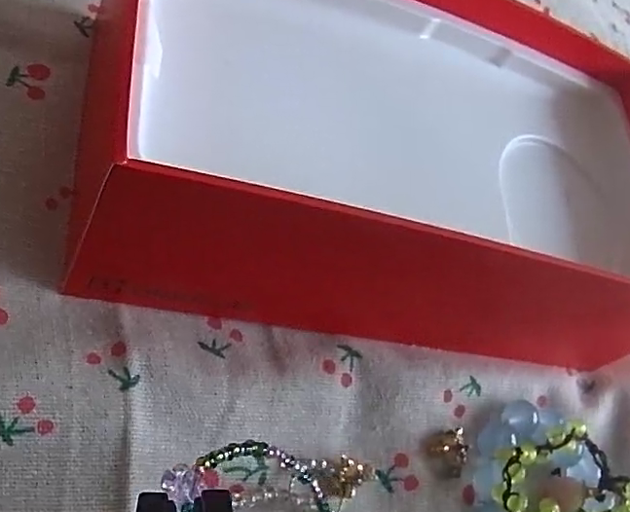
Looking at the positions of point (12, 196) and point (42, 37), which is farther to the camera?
point (42, 37)

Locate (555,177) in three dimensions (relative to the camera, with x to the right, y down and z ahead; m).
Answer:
(0.075, -0.025, 0.214)

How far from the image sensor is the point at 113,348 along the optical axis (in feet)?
0.517

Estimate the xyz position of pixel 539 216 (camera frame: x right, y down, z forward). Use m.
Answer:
(0.066, -0.012, 0.202)

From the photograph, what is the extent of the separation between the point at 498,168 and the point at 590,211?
0.040 m

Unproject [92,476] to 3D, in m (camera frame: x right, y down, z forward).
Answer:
(-0.047, 0.047, 0.144)

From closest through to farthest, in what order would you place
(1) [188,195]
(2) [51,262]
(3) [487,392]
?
(1) [188,195] < (2) [51,262] < (3) [487,392]

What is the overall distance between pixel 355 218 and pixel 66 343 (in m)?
0.070

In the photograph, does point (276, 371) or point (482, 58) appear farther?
point (482, 58)

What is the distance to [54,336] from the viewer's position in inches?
5.99

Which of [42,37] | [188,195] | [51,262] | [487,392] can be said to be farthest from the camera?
[487,392]

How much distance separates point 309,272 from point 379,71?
68mm

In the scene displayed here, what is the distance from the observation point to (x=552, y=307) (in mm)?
181

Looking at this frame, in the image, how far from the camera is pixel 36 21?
184 millimetres

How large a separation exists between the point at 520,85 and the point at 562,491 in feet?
0.409

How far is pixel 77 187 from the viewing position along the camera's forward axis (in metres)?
0.164

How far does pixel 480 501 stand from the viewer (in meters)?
0.192

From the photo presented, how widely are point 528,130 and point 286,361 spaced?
0.345 feet

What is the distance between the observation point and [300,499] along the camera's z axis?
0.167 metres

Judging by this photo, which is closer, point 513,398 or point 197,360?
point 197,360

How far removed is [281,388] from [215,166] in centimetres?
5.9

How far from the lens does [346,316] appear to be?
0.179 metres

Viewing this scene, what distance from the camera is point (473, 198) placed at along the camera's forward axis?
19.0 cm
